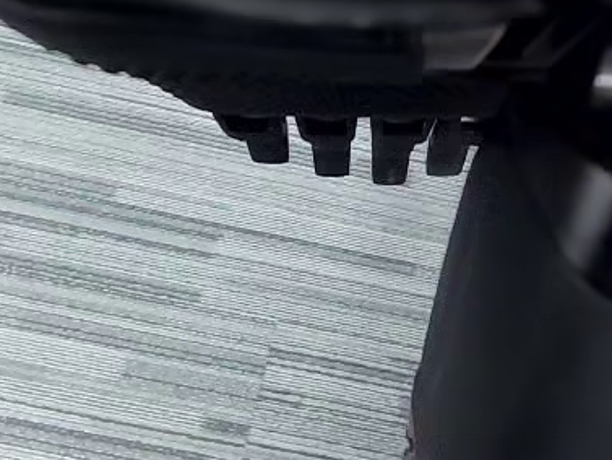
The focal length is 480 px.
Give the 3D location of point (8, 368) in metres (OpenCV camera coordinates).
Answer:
(-0.314, 0.147, 0.560)

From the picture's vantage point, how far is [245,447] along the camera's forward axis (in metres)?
0.53

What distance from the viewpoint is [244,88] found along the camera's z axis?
64mm

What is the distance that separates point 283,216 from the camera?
0.61 m

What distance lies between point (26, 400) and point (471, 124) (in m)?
0.59

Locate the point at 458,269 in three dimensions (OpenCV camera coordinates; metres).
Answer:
(0.021, 0.006, 0.066)

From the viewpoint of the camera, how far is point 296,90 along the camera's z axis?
0.07m

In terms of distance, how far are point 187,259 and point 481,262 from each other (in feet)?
1.84

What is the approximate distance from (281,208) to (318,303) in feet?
0.42

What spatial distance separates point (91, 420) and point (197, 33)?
58.1cm

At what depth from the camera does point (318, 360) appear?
0.55m

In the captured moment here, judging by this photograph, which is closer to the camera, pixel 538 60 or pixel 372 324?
pixel 538 60

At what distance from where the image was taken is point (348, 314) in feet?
1.86

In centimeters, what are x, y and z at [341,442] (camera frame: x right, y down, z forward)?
(3.9, 23.0, 52.4)

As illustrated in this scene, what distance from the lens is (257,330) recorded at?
56.6 centimetres

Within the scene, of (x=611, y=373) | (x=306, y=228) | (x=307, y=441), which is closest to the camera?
(x=611, y=373)

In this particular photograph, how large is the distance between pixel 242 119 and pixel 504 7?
0.07 m

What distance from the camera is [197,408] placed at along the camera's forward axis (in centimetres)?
54.3

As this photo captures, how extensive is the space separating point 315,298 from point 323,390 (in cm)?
10.4

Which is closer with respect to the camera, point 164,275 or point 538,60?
point 538,60

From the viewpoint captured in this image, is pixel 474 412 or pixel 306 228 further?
pixel 306 228

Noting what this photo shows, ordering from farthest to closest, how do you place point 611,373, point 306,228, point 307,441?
1. point 306,228
2. point 307,441
3. point 611,373

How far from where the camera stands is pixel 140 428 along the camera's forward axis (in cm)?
53.9
